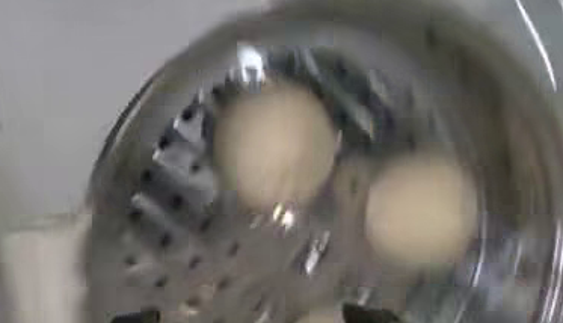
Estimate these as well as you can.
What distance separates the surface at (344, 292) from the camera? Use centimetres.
34.4 centimetres

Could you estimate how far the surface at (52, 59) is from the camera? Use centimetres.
41.8 centimetres

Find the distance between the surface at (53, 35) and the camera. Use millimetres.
418 millimetres

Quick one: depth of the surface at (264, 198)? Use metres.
0.303 metres

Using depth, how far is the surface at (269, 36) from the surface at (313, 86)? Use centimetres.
4.5 centimetres

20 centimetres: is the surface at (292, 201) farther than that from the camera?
yes

